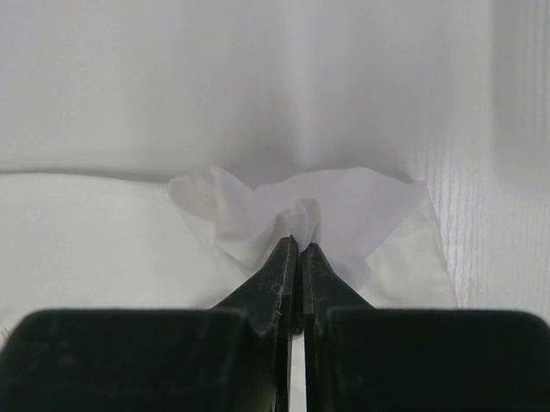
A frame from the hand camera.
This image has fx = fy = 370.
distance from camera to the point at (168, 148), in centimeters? 28.7 cm
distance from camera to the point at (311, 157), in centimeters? 26.6 cm
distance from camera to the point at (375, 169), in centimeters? 25.8 cm
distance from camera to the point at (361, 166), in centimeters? 26.0 cm
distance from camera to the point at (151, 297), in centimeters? 30.7 cm
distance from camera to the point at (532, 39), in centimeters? 22.7 cm
